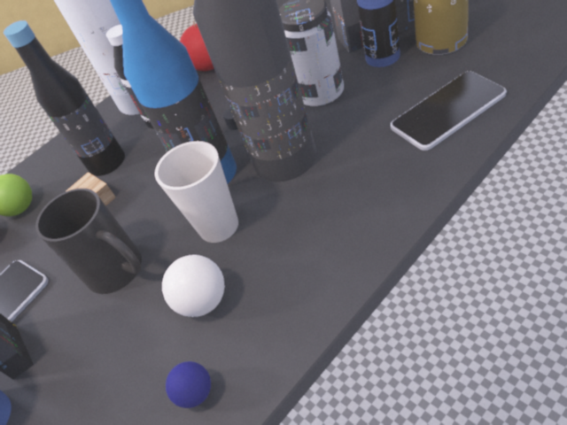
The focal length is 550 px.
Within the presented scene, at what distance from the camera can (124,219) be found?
29.04 inches

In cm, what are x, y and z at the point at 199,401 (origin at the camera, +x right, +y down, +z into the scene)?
(-8.0, 18.1, 52.2)

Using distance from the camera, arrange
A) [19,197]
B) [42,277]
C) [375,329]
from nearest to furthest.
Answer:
1. [42,277]
2. [19,197]
3. [375,329]

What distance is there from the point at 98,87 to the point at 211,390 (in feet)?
8.175

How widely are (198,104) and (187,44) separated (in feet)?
0.902

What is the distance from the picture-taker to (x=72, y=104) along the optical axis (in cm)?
71.7

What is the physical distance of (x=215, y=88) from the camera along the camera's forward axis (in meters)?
0.883

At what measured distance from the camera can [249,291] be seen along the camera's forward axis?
0.614 metres

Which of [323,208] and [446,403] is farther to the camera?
[446,403]

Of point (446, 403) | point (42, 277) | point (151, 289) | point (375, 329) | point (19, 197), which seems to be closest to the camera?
point (151, 289)

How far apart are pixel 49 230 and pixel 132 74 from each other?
202mm

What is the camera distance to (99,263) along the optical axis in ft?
2.034

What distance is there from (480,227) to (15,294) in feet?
4.525

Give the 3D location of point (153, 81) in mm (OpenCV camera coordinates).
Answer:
(-141, -142, 594)

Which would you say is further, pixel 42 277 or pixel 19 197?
pixel 19 197

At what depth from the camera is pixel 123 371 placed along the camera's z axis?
0.587 metres

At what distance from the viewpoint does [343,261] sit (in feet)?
2.001

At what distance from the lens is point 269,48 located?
57.3cm

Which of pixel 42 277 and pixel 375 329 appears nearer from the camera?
pixel 42 277

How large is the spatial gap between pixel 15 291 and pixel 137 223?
17.2 cm

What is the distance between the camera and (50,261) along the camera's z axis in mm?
719

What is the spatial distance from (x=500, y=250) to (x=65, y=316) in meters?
1.324

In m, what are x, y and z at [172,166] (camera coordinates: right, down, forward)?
(-0.129, -0.054, 0.634)
